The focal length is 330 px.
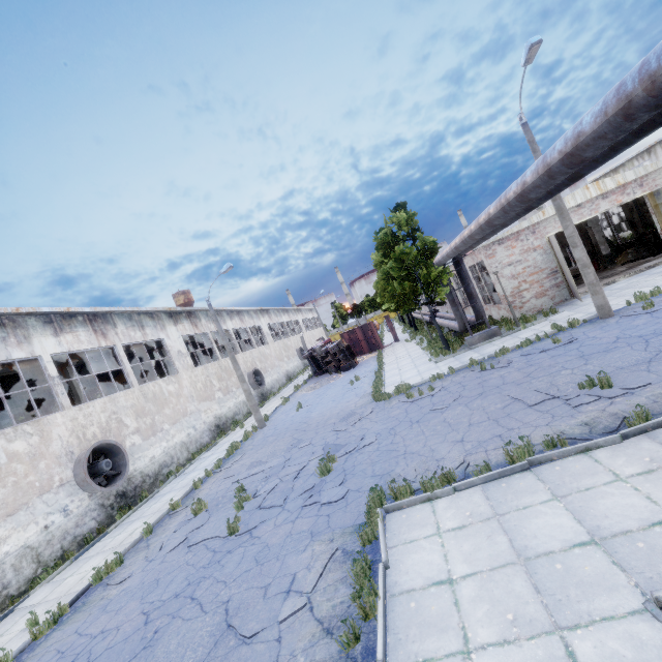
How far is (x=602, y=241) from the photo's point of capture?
944 inches

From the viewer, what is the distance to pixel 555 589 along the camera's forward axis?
13.3ft

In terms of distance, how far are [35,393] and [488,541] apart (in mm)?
39854

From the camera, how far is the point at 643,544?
4.11 metres

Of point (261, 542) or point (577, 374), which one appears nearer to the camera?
point (261, 542)

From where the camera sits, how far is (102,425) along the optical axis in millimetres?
15852

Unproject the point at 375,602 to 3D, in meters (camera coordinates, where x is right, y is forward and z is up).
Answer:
(0.65, 4.75, -3.89)

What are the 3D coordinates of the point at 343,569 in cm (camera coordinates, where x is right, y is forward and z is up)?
(23, 588, -423)

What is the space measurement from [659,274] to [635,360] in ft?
39.1

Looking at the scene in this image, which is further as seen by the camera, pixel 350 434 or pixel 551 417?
pixel 350 434

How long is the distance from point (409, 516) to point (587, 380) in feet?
19.1

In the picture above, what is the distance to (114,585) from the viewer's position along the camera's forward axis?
888 centimetres

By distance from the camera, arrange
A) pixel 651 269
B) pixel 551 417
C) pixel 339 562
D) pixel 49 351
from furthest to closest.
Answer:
pixel 651 269, pixel 49 351, pixel 551 417, pixel 339 562

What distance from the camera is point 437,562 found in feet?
17.0

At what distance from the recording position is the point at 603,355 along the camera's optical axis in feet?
33.0

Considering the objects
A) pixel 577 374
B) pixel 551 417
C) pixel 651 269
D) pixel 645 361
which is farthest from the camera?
pixel 651 269

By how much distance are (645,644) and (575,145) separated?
19.8 feet

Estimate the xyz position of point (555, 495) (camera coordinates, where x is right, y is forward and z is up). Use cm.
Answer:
(372, 547, -273)

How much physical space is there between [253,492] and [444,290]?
14.3 metres

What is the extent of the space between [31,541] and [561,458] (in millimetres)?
16550

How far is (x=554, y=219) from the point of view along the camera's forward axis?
1947 centimetres

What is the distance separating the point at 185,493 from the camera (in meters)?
13.9

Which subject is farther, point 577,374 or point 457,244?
point 457,244
